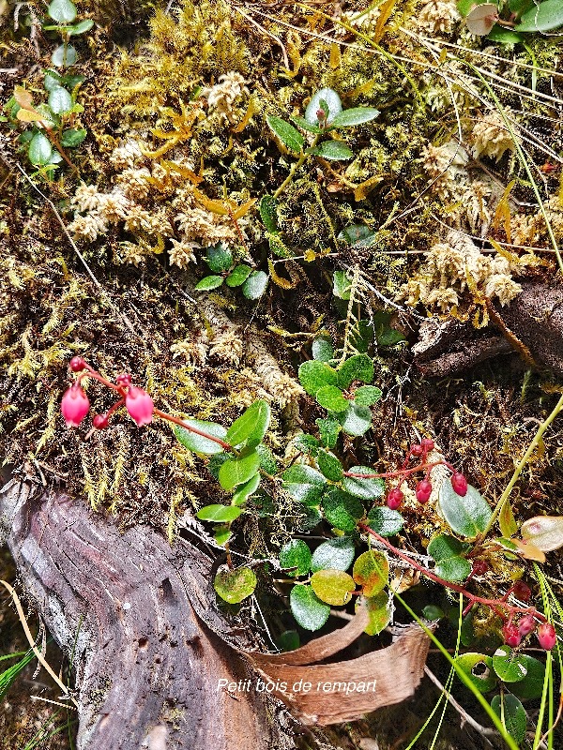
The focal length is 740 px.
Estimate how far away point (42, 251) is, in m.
0.215
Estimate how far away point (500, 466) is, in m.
0.219
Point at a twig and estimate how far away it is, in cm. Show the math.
Location: (462, 710)
Edges: (424, 667), (493, 746)
Size in pixels = √((493 − 424)² + (746 − 667)²) = 105 px
Real size ≈ 3.1 cm
Distance = focal length × real size ÷ size in pixels = 740 × 3.1 ÷ 105 = 21.8 cm
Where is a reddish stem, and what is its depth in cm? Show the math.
Location: (452, 585)
Edges: (358, 527), (544, 621)
Size in pixels = √((544 − 358)² + (621 − 527)²) = 208 px
Real size ≈ 5.5 cm
Distance = focal length × real size ÷ size in pixels = 740 × 5.5 ÷ 208 = 19.6 cm
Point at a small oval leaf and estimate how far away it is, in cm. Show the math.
Location: (308, 607)
Edges: (293, 587), (321, 627)
Size in pixels = √((321 − 293)² + (627 − 587)²) = 49 px
Real size ≈ 1.3 cm
Distance = focal length × real size ÷ size in pixels = 740 × 1.3 ÷ 49 = 19.6 cm
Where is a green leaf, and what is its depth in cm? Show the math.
Location: (464, 510)
Edges: (440, 487), (484, 530)
Size in pixels = √((484 − 440)² + (530 − 487)²) = 62 px
Real size ≈ 1.6 cm
Distance = focal length × real size ÷ size in pixels = 740 × 1.6 ÷ 62 = 19.1 cm
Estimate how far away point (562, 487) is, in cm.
21.6
